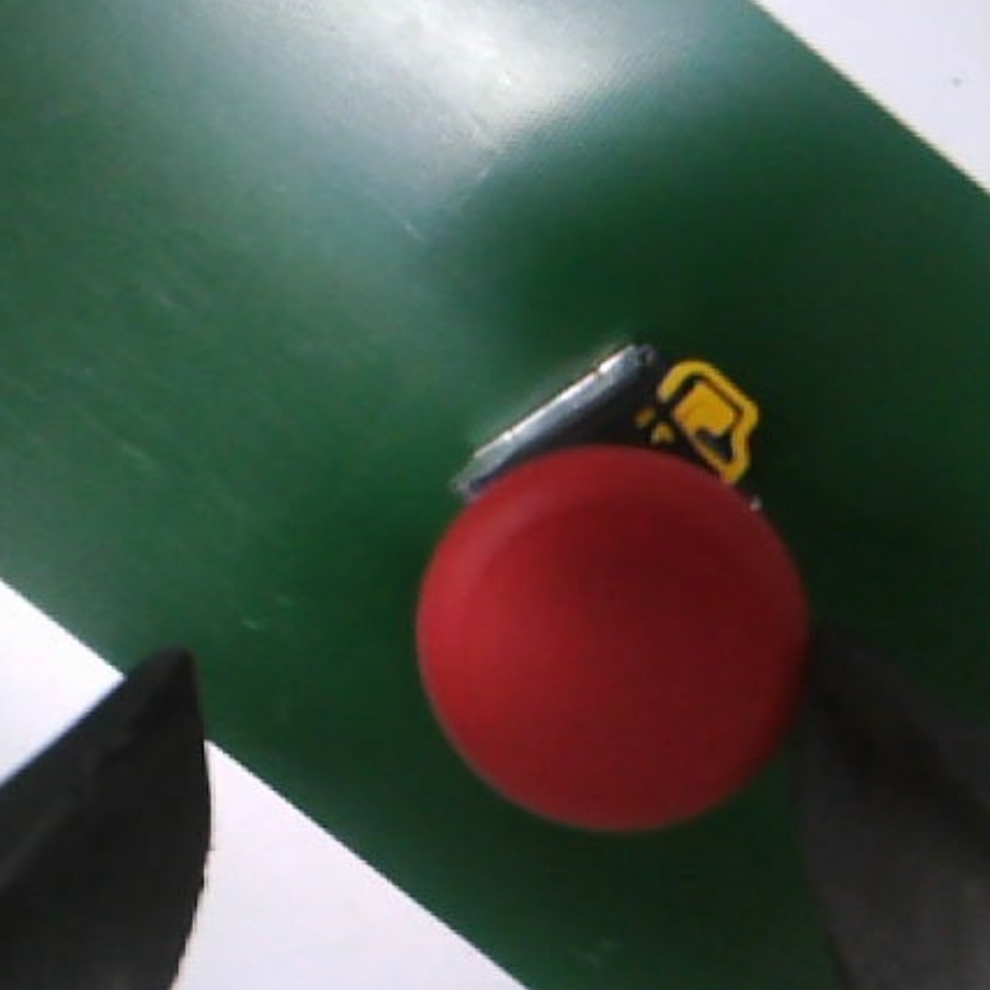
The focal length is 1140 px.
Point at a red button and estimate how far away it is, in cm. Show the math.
Pixel: (615, 610)
Edges: (418, 638), (805, 638)
Size in pixels = 805 - 418 = 387 px
True size ~ 3.9 cm
Distance = focal length * true size / size in pixels = 1140 * 3.9 / 387 = 11.5 cm
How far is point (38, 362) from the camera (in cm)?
18.5
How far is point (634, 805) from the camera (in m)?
0.111
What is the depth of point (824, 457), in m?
0.177
